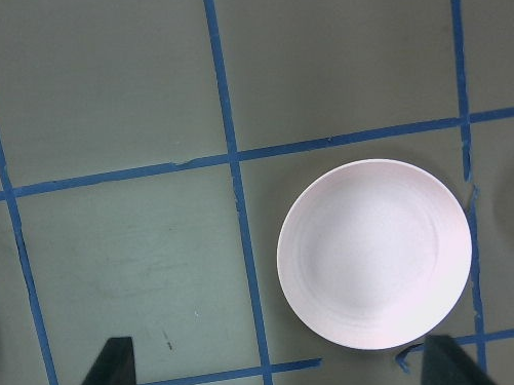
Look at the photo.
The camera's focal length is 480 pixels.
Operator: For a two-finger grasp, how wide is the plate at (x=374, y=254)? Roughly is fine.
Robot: 20cm
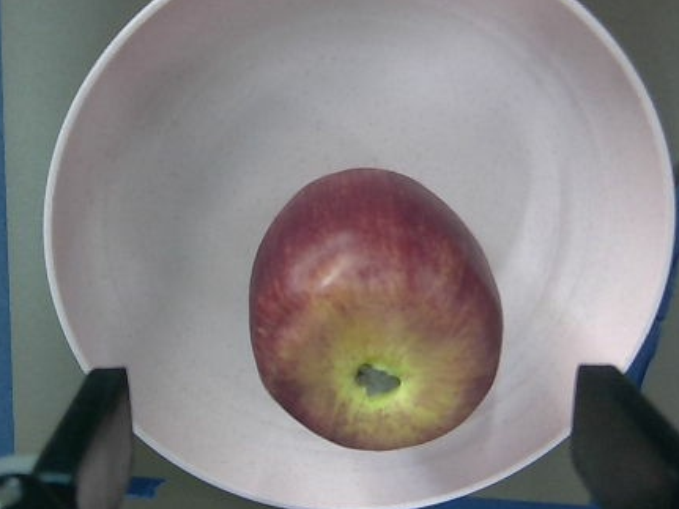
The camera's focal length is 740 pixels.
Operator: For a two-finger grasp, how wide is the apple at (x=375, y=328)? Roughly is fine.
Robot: 7cm
